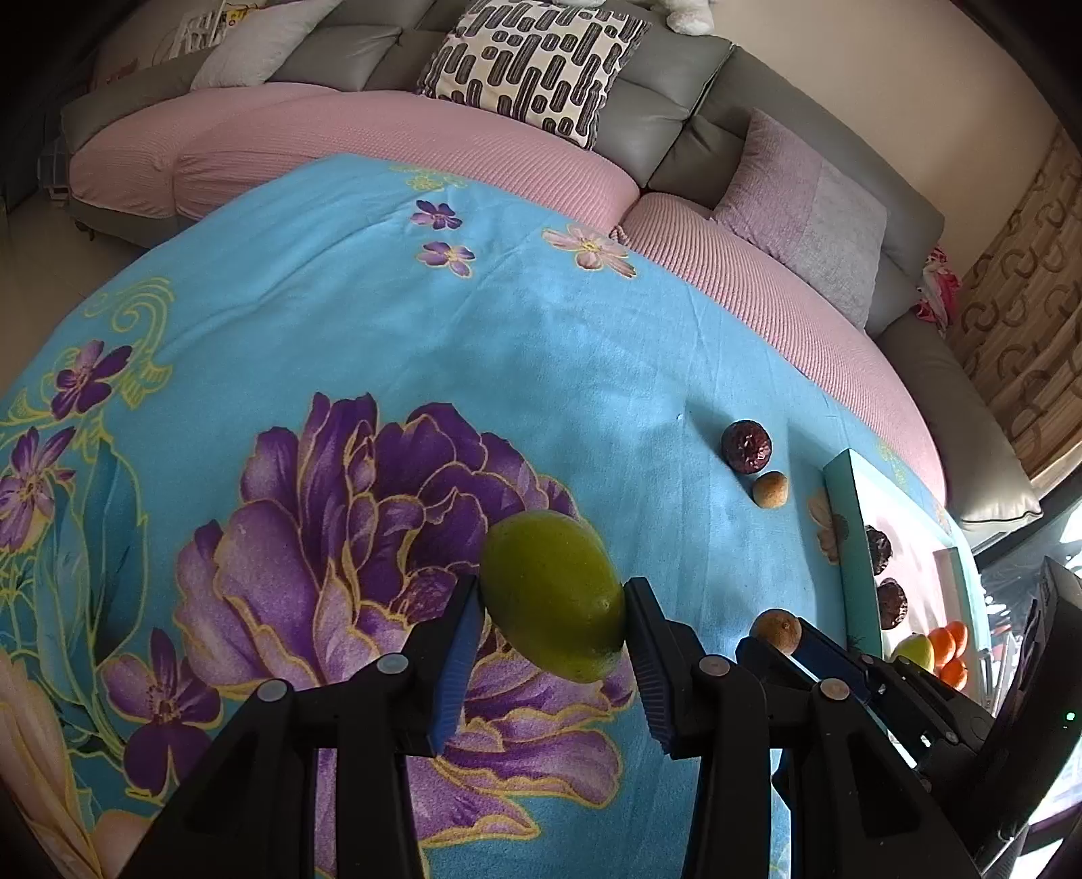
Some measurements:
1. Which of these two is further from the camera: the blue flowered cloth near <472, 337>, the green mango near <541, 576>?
the blue flowered cloth
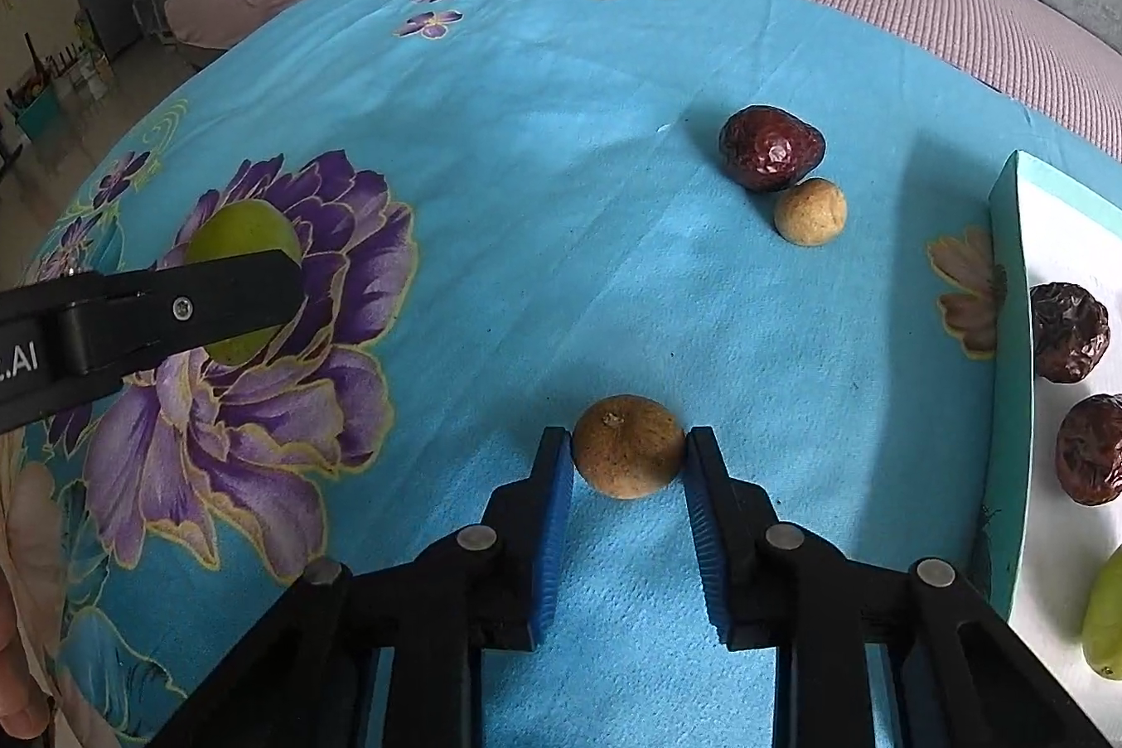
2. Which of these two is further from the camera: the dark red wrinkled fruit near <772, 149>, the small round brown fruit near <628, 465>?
the dark red wrinkled fruit
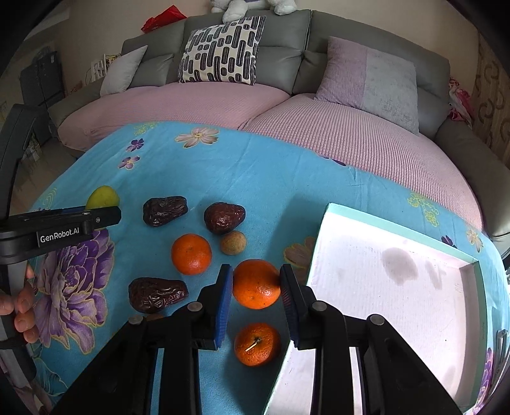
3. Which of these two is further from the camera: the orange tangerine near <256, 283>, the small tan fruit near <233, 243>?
the small tan fruit
